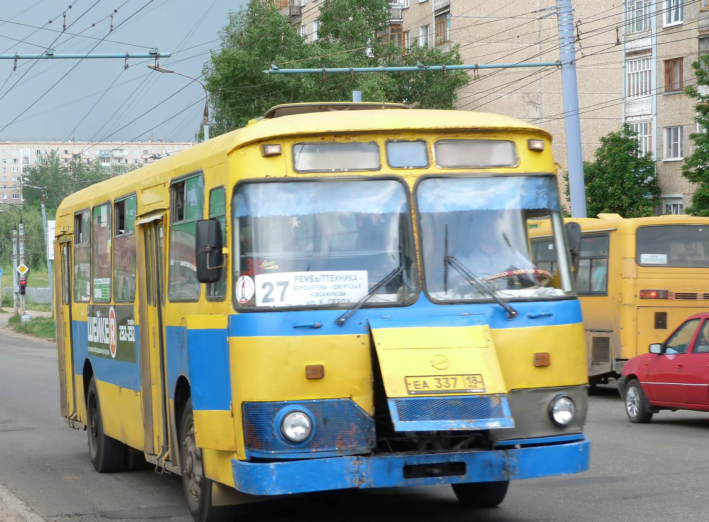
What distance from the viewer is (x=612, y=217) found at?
22.0 m

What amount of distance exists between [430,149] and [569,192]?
20508 millimetres

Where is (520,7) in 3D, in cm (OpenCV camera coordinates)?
(824, -1257, 6037)

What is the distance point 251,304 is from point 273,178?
2.79ft

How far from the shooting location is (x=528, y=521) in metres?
8.70

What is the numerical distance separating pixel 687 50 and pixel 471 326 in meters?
45.5

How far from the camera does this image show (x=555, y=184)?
8515 mm

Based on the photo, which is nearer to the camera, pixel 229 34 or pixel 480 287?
pixel 480 287

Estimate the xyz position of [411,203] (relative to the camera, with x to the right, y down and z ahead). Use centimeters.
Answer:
(38, -38, 802)

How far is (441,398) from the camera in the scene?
7.41 metres

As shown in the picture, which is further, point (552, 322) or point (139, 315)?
point (139, 315)

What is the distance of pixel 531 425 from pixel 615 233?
14.4m

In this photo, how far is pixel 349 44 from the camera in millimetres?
56688

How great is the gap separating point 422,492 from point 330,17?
48.7 meters

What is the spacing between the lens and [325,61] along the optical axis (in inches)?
2114

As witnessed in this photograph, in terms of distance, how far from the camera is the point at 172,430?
31.0ft

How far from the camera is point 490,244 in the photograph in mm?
8124

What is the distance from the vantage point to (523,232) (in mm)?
8217

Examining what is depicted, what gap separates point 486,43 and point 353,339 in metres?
54.2

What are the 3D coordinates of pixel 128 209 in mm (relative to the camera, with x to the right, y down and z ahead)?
(-2061, -471, 11068)

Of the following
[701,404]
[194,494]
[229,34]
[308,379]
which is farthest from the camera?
[229,34]

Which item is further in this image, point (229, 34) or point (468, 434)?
point (229, 34)

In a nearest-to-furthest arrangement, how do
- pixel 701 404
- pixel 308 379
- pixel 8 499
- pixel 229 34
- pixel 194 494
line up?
pixel 308 379
pixel 194 494
pixel 8 499
pixel 701 404
pixel 229 34
